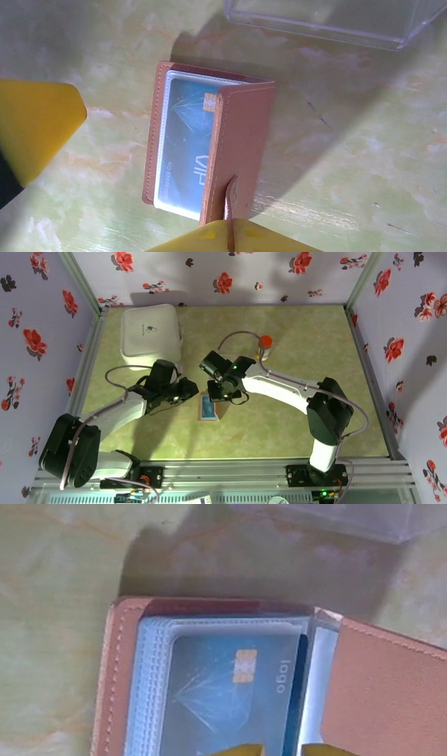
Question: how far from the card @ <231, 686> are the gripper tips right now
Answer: 0.068 m

